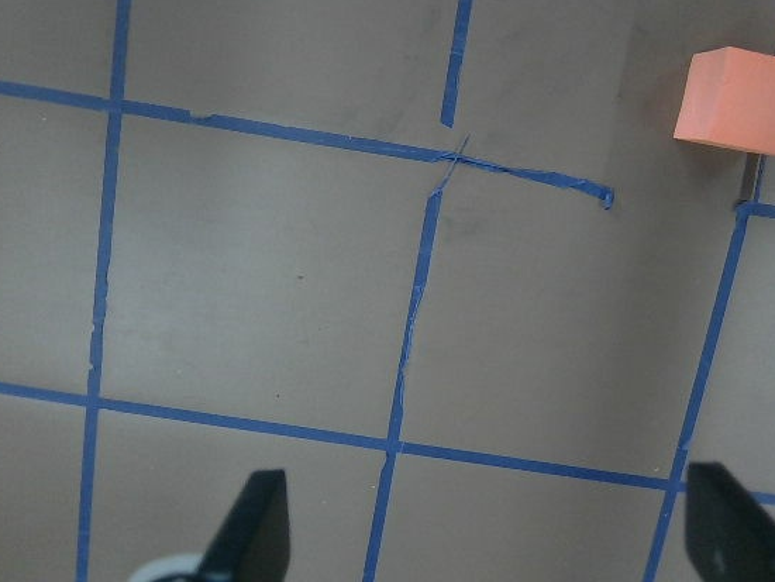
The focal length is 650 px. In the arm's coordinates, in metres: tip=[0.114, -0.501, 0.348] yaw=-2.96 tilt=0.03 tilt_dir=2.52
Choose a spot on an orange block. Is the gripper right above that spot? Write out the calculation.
Orange block: at (743, 103)
Going straight down, the gripper lands at: (444, 264)
Offset right in the image ≈ 0.197 m
Offset up in the image ≈ 0.113 m
Image right, in the arm's axes = (cos(yaw), sin(yaw)) = (cos(-2.96), sin(-2.96)) = (-0.984, -0.181)
Image up, in the arm's axes = (-sin(yaw), cos(yaw)) = (0.181, -0.984)
Move = offset right × image right + offset up × image up = 0.197 × (-0.984, -0.181) + 0.113 × (0.181, -0.984) = (-0.173, -0.147) m
Target = tip + move = (0.114, -0.501) + (-0.173, -0.147) = (-0.059, -0.648) m
Distance to move = √((-0.173)² + (-0.147)²) = 0.227 m
Lined up (within 0.02 m)? 0.227 ≥ 0.02, so no
